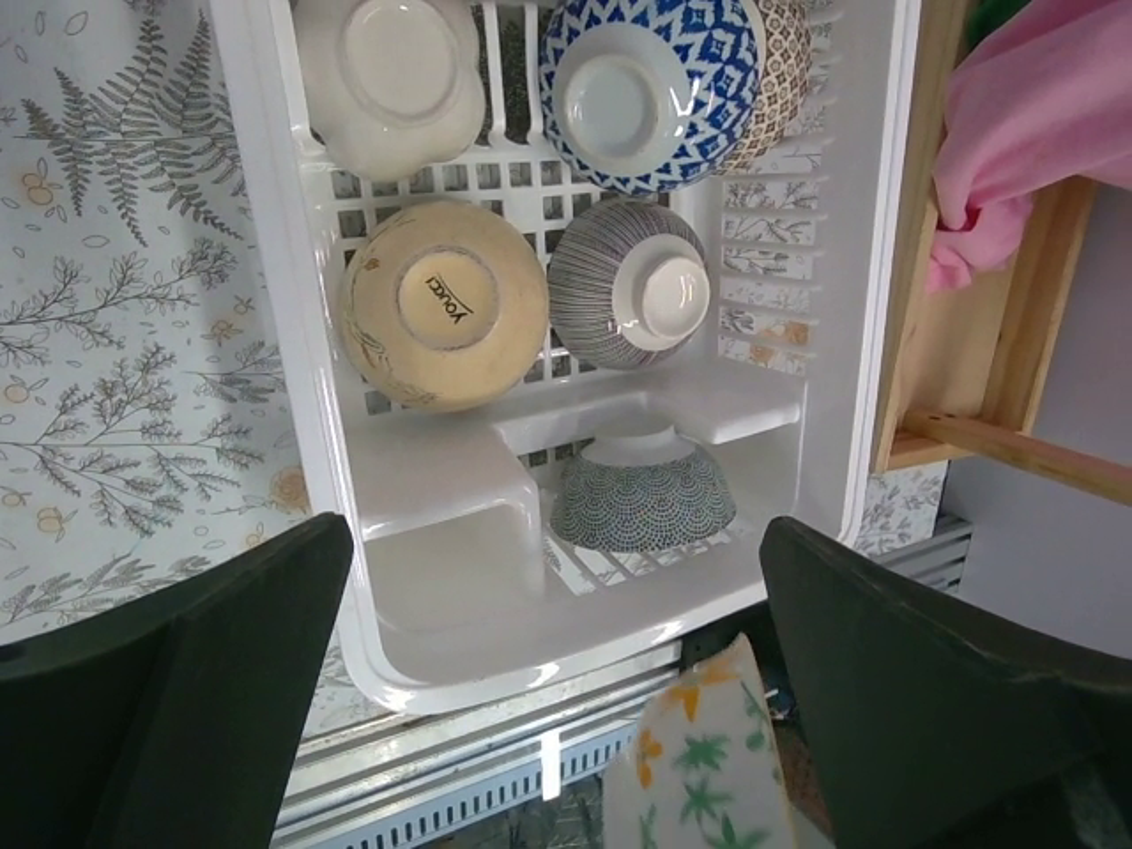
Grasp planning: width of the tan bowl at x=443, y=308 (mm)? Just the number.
103
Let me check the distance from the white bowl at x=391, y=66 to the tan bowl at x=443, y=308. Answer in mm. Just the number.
106
